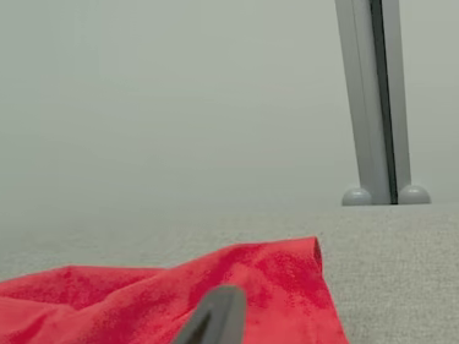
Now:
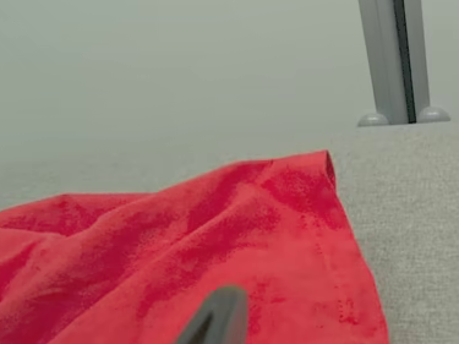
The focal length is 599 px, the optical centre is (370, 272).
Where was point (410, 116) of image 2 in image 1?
[392, 193]
